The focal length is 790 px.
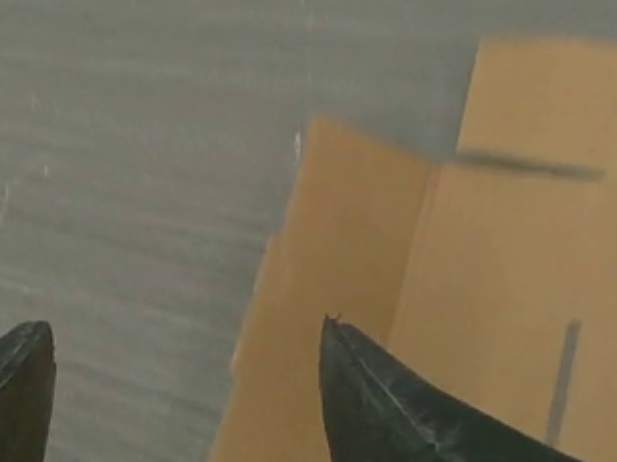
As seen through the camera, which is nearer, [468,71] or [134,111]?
[468,71]

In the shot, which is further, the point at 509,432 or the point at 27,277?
the point at 27,277

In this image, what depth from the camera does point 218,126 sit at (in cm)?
39.3

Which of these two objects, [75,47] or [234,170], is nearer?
[234,170]

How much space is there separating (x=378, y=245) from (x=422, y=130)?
0.216 ft

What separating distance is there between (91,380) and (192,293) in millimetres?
61

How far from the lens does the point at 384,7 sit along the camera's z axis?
0.399m

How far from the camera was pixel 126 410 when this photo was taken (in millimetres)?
344

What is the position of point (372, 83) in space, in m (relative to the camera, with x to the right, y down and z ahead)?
(0.029, -0.069, 0.383)

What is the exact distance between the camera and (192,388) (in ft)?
1.122

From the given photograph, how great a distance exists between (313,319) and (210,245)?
80mm

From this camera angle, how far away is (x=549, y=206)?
33.8 cm

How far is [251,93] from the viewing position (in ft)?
1.301

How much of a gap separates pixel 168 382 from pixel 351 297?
9.2cm

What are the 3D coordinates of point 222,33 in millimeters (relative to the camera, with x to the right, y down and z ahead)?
(-46, -104, 416)

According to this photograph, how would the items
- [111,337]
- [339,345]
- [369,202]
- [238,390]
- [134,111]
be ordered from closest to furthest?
[339,345] → [238,390] → [369,202] → [111,337] → [134,111]

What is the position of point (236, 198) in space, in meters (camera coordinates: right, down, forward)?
(-0.035, -0.015, 0.375)

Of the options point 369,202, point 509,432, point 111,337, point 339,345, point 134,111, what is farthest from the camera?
point 134,111

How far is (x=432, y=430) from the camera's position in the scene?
0.093m

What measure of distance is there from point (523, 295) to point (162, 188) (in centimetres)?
17.3

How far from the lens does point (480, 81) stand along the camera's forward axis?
0.365m

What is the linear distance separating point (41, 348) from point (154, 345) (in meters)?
0.226

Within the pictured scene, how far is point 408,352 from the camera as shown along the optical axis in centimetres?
32.7
